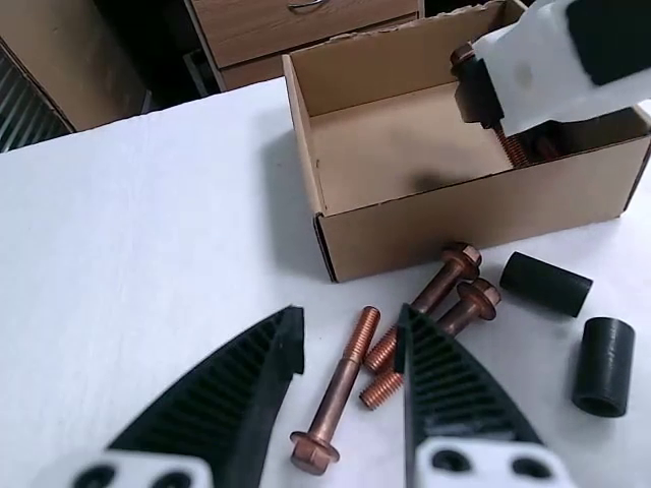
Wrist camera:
Input: Estimate depth: point (x=620, y=27). [centimetres]
Output: 12.7
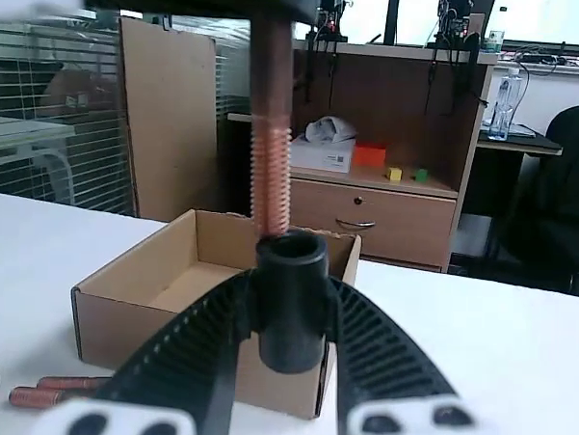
Input: Estimate depth: point (x=572, y=151). [centimetres]
Output: 170.2
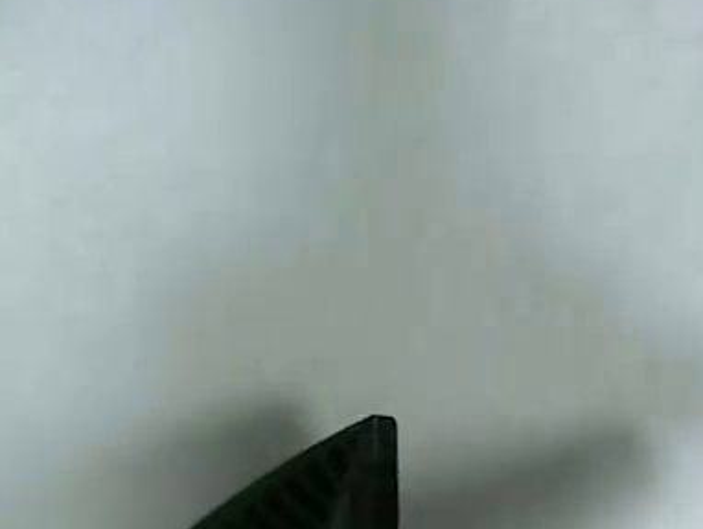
Input: Estimate depth: point (x=663, y=52). [centimetres]
Output: 14.7
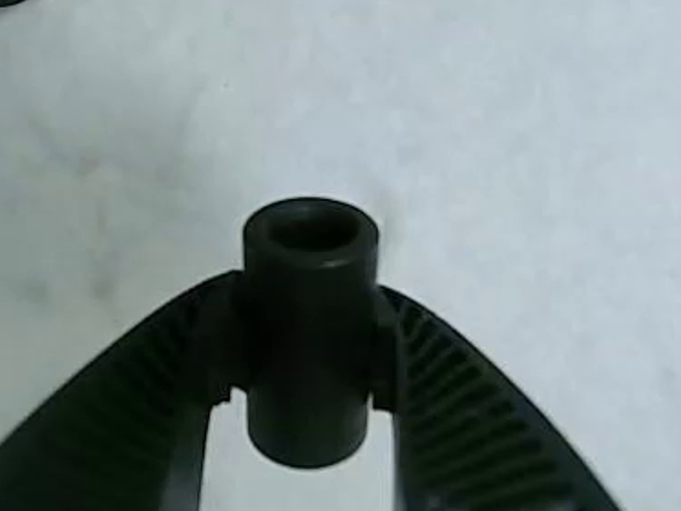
Input: Estimate depth: point (x=252, y=312). [centimetres]
Output: 12.5
